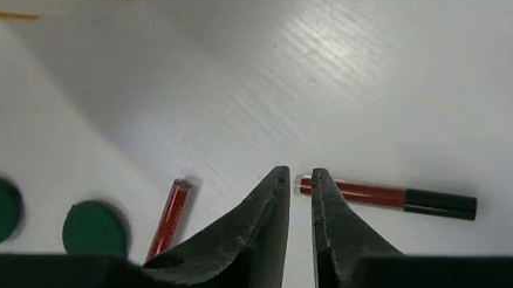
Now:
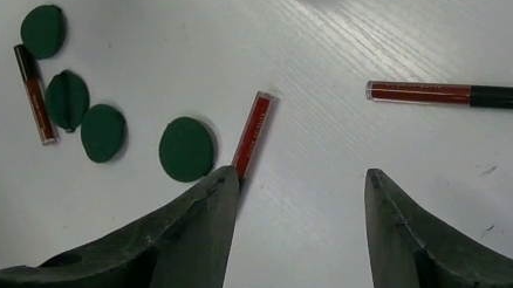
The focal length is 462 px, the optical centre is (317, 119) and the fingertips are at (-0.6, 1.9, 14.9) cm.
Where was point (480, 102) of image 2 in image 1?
[415, 208]
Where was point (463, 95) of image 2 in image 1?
[397, 199]
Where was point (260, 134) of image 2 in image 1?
[178, 227]
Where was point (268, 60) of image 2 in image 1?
[185, 143]
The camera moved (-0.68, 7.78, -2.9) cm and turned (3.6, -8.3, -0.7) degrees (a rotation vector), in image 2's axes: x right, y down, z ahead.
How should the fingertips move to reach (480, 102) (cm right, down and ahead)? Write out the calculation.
Same point in image 1: (415, 208)
Lens distortion: small
With the camera's turn undone = (415, 208) rotated by (-3.6, 8.3, 0.7) degrees = (488, 245)
Disparity in y = 245 - 102 = 143 px
Pixels from centre = 245 - 119 = 126 px
Depth = (focal length * move down - pixels from centre * move ahead) / disparity = (462 * 7.78 - 126 * (-2.9)) / 143 = (3594.36 - (-365.4)) / 143 = 3959.76 / 143 = 27.7 cm
Right of the camera = (x - centre x) * depth / focal length = (480 - 317) * 27.7 / 462 = 9.8 cm
Down from the camera = (y - centre y) * depth / focal length = (102 - 119) * 27.7 / 462 = -1.0 cm
From the fingertips = (right, down, depth) - fingertips = (9.8, -1.0, 27.7) - (-0.6, 1.9, 14.9) = (10.4, -2.9, 12.8) cm
Between the fingers? no
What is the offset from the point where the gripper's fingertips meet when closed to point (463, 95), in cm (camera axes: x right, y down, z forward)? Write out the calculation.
Same point in image 1: (397, 199)
Lens distortion: small
With the camera's turn undone = (397, 199) rotated by (-3.6, 8.3, 0.7) degrees = (469, 234)
Disparity in y = 234 - 95 = 139 px
Pixels from centre = 234 - 119 = 115 px
Depth = (focal length * move down - pixels from centre * move ahead) / disparity = (462 * 7.78 - 115 * (-2.9)) / 139 = (3594.36 - (-333.5)) / 139 = 3927.86 / 139 = 28.3 cm
Right of the camera = (x - centre x) * depth / focal length = (463 - 317) * 28.3 / 462 = 8.9 cm
Down from the camera = (y - centre y) * depth / focal length = (95 - 119) * 28.3 / 462 = -1.5 cm
From the fingertips = (right, down, depth) - fingertips = (8.9, -1.5, 28.3) - (-0.6, 1.9, 14.9) = (9.5, -3.4, 13.4) cm
Between the fingers? no
